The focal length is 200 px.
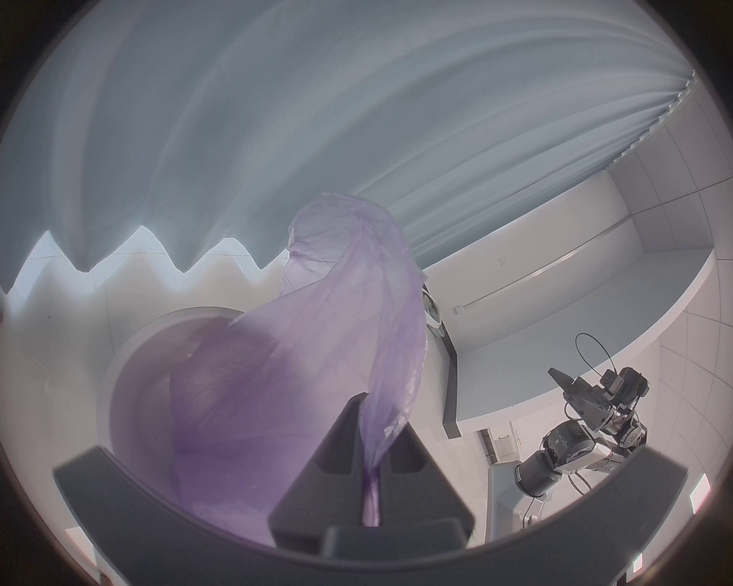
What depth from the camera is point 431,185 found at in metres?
0.49

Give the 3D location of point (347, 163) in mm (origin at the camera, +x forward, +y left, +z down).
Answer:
(363, 38, -269)

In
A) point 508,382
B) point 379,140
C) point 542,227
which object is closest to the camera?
point 379,140

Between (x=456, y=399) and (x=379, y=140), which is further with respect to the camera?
(x=456, y=399)

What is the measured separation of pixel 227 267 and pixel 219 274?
35 millimetres

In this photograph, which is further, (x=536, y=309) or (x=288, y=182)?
(x=536, y=309)

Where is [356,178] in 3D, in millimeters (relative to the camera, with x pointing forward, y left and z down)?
(389, 21, -247)

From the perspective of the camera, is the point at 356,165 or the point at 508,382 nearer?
the point at 356,165

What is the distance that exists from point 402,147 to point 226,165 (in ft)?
1.07

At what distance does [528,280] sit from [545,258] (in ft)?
1.01

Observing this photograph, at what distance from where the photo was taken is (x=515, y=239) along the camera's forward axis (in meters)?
1.73

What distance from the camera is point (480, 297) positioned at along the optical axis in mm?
1988

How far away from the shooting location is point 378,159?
0.36 m

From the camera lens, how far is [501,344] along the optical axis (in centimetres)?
181.7

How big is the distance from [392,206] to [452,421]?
131.4 centimetres

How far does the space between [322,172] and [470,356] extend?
2.19 m

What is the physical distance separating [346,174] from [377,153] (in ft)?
0.26

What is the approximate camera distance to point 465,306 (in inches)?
81.29

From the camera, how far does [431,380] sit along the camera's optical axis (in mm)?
1318

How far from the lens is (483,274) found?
1936 millimetres

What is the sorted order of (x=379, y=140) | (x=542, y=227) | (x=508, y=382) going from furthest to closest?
(x=542, y=227)
(x=508, y=382)
(x=379, y=140)

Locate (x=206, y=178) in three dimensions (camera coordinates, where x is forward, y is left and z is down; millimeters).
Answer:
(251, 274, -198)

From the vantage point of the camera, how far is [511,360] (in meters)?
1.44
